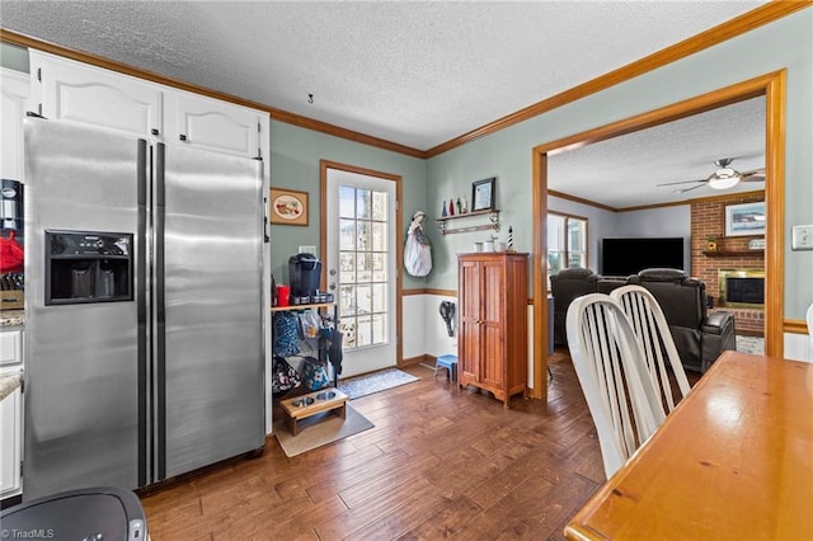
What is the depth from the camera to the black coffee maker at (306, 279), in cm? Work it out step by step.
Opposite edges: (304, 252), (305, 299)
True size across the line of sight ≈ 36.7 cm
Apparent size = √((305 − 304)² + (299 − 252)²) = 47 px
Focal length ≈ 330 px
Distance = focal length × true size / apparent size = 330 × 36.7 / 47 = 257.7 cm
